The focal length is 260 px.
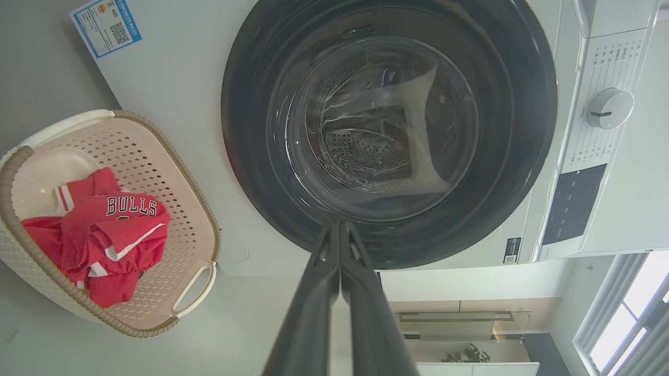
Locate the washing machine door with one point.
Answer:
[390, 130]

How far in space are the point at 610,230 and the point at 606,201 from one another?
69 millimetres

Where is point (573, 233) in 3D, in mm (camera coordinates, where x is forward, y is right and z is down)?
(378, 363, 75)

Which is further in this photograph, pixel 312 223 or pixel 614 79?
pixel 312 223

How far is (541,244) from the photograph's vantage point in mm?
392

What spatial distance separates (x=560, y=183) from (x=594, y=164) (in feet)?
0.141

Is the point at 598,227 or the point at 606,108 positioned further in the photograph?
the point at 598,227

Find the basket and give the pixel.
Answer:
(172, 172)

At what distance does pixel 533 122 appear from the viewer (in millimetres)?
284

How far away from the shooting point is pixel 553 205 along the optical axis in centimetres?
34.8

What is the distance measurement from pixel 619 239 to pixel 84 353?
32.73 inches

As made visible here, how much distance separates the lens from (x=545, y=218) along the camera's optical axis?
361 millimetres

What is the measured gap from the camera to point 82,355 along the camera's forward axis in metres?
0.346

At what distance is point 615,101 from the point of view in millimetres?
258

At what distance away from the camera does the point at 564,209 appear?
0.352 meters

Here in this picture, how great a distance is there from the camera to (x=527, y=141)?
294mm

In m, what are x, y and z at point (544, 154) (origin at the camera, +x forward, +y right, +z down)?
(0.294, 0.246, -0.036)

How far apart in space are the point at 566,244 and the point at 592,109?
0.228m
